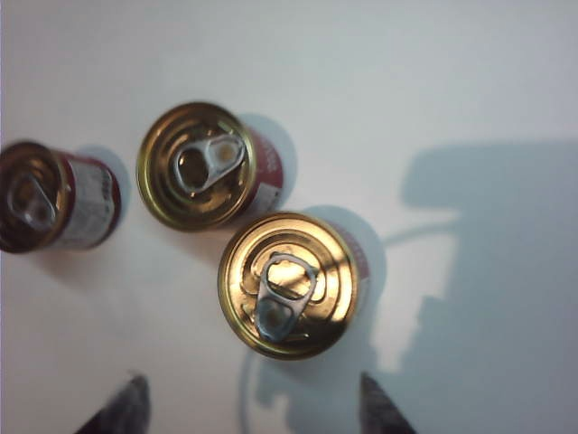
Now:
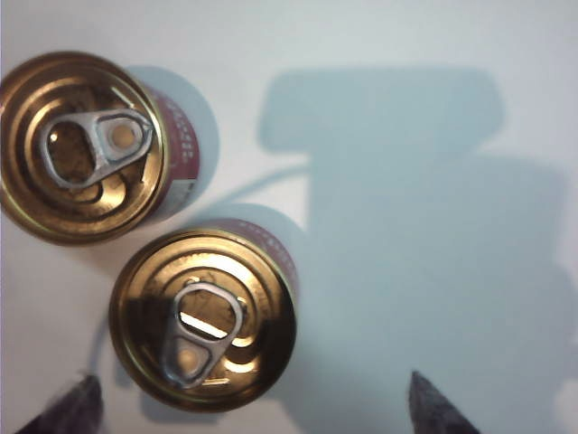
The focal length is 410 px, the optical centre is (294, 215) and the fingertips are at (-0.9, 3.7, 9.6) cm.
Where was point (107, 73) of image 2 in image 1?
[216, 113]
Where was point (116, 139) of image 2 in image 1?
[222, 155]
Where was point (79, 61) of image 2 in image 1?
[199, 108]
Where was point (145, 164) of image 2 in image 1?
[241, 171]
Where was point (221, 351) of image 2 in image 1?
[300, 309]
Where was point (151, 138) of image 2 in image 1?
[243, 153]
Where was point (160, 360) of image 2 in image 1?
[255, 318]
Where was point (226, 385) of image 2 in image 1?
[304, 339]
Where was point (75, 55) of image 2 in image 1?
[196, 104]
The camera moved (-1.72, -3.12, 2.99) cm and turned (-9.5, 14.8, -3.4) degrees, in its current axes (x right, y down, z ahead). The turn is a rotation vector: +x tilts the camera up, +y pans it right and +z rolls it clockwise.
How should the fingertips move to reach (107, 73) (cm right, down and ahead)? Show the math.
Same point in image 1: (216, 113)
Lens distortion: small
Corrected for the turn = (216, 113) rotated by (9.5, -14.8, 3.4) degrees = (98, 15)
Parallax in y = 15 - 73 = -58 px
Pixels from centre = 15 - 215 = -200 px
Depth = (focal length × move down - pixels from centre × move ahead) / parallax = (410 × (-3.12) - (-200) × 2.99) / (-58) = (-1279.2 - (-598)) / (-58) = -681.2 / (-58) = 11.7 cm
Right of the camera = (x - centre x) × depth / focal length = (107 - 294) × 11.7 / 410 = -5.3 cm
Down from the camera = (y - centre y) × depth / focal length = (73 - 215) × 11.7 / 410 = -4.1 cm
Offset = (right, down, depth) - fingertips = (-5.3, -4.1, 11.7) - (-0.9, 3.7, 9.6) = (-4.4, -7.8, 2.1) cm
Is that point where the fingertips would close? no
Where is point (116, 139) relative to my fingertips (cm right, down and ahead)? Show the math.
Same point in image 1: (222, 155)
Lens distortion: small
Corrected for the turn = (222, 155) rotated by (9.5, -14.8, 3.4) degrees = (105, 66)
Parallax in y = 66 - 139 = -73 px
Pixels from centre = 66 - 215 = -149 px
Depth = (focal length × move down - pixels from centre × move ahead) / parallax = (410 × (-3.12) - (-149) × 2.99) / (-73) = (-1279.2 - (-445.51)) / (-73) = -833.69 / (-73) = 11.4 cm
Right of the camera = (x - centre x) × depth / focal length = (116 - 294) × 11.4 / 410 = -4.9 cm
Down from the camera = (y - centre y) × depth / focal length = (139 - 215) × 11.4 / 410 = -2.1 cm
Offset = (right, down, depth) - fingertips = (-4.9, -2.1, 11.4) - (-0.9, 3.7, 9.6) = (-4.0, -5.8, 1.8) cm
Is that point where the fingertips would close? no
